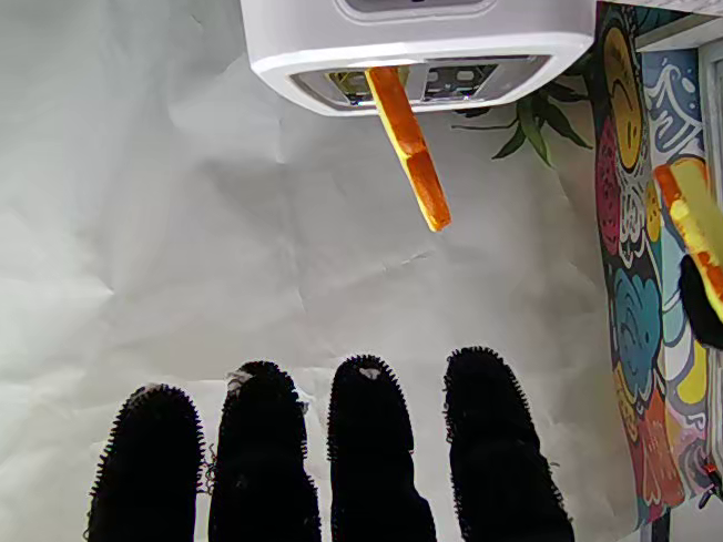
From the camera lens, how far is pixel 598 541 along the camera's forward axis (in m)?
1.125

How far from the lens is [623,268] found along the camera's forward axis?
1.193 m

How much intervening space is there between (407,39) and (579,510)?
3.651ft

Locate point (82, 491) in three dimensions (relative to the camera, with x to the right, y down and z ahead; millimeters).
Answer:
(-364, 291, 811)

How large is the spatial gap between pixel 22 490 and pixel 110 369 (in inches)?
7.05

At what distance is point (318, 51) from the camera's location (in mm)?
209

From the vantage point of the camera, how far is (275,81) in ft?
0.853

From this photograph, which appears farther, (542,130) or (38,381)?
(542,130)

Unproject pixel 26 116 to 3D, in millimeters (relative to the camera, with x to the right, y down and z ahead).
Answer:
(-394, -181, 749)

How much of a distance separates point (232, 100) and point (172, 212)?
0.620 feet

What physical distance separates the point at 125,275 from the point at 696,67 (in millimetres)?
1189

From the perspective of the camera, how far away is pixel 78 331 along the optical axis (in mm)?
830

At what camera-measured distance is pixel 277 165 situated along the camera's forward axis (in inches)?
37.30

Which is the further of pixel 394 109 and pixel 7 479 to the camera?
pixel 7 479

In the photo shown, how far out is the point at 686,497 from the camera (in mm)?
1272

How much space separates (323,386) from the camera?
90.2 centimetres

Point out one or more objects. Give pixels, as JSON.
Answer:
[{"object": "slotted slice", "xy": [407, 145]}]
